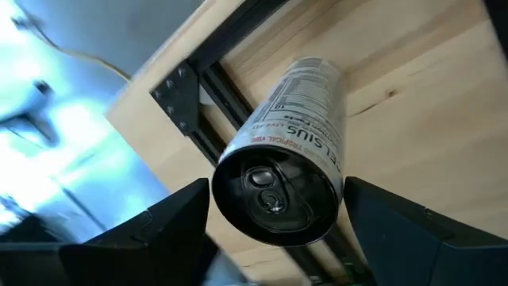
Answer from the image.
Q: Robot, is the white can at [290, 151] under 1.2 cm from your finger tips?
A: No
